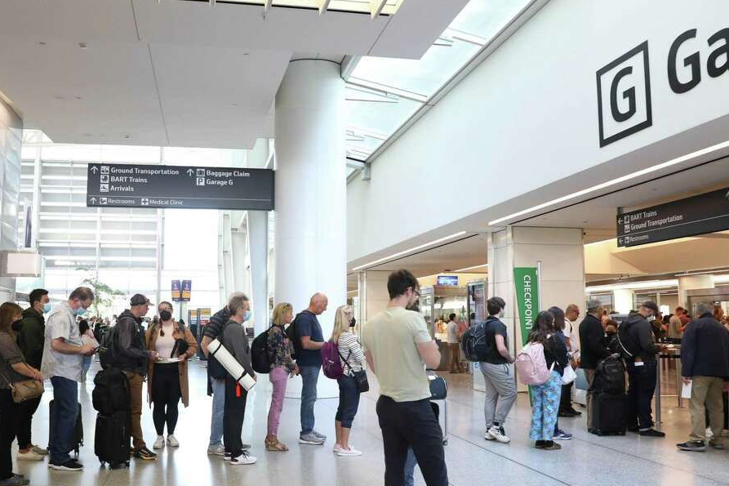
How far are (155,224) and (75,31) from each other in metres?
35.9

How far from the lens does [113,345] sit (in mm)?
6203

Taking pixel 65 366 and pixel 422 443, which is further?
pixel 65 366

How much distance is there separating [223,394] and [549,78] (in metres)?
6.17

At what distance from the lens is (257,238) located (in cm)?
2440

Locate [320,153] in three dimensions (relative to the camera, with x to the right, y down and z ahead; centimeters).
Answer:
(-77, -153, 1185)

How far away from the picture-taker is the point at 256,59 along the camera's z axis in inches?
399

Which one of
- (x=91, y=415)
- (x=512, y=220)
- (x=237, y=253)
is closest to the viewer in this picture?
(x=91, y=415)

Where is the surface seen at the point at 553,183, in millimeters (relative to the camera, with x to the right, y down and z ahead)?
(2574, -814, 9654)

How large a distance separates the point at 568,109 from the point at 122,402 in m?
6.61

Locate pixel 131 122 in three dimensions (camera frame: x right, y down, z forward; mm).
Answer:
(-4570, -2364, 13177)

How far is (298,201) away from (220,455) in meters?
5.74

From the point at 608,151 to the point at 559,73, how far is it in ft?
5.24

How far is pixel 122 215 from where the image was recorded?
4181 cm

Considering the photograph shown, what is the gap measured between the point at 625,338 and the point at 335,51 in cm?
499

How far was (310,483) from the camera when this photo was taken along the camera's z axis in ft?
18.6

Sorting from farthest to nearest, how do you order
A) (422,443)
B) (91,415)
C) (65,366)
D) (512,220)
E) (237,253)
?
(237,253)
(512,220)
(91,415)
(65,366)
(422,443)

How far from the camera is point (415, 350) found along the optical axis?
400 cm

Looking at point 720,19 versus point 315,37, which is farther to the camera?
point 315,37

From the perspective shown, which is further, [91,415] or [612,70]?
[91,415]

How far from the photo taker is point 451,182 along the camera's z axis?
13338mm

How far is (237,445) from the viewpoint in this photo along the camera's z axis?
638 centimetres

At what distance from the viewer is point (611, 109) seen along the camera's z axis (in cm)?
828
